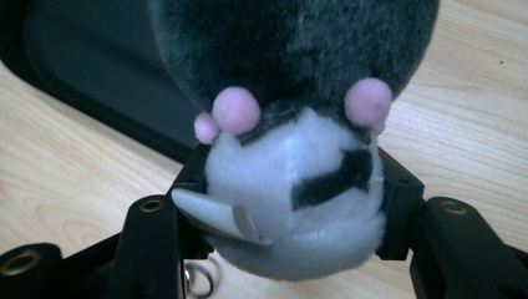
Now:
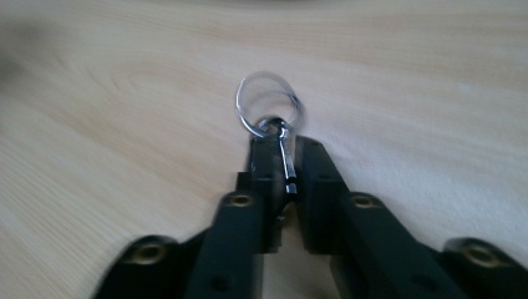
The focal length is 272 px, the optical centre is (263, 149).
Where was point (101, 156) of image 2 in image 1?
out of view
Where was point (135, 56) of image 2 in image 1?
[80, 207]
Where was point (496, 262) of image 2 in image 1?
on the gripper
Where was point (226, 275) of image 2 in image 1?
on the gripper
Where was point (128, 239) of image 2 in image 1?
out of view
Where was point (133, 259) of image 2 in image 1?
on the gripper
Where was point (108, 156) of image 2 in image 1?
out of view
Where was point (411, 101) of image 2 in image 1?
out of view
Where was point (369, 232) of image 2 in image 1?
on the gripper
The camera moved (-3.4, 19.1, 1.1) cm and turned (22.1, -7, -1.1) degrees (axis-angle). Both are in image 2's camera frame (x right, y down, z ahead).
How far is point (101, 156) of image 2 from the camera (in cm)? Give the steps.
In image 1: out of view, so can't triangulate
Estimated depth ≈ 14.9 cm
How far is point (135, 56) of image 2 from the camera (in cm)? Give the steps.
In image 1: (80, 207)
Lens distortion: small
Without the rotation = (80, 207) rotated by (-22.1, 7, 1.1) degrees = (97, 319)
Parallax in y = 319 - 56 = 263 px
Pixels from centre = 319 - 149 = 170 px
Depth = (focal length · move down - pixels from centre · move ahead) / parallax = (272 · 19.1 - 170 · 1.1) / 263 = (5195.2 - 187) / 263 = 5008.2 / 263 = 19.0 cm
